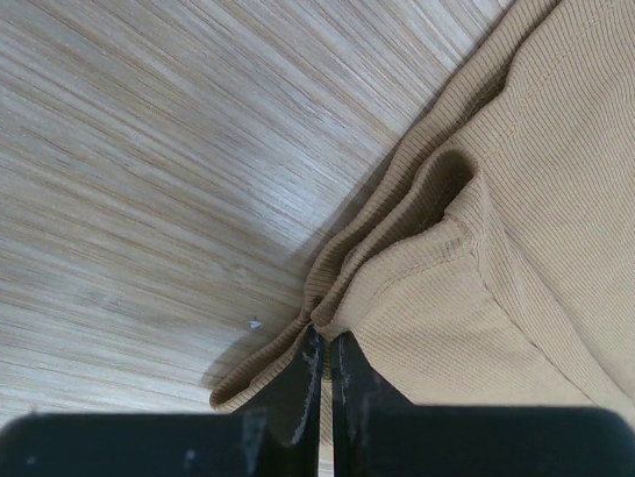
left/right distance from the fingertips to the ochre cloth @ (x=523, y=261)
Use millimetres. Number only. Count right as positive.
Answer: +77
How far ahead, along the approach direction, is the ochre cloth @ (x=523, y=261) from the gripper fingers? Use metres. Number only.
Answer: 0.040
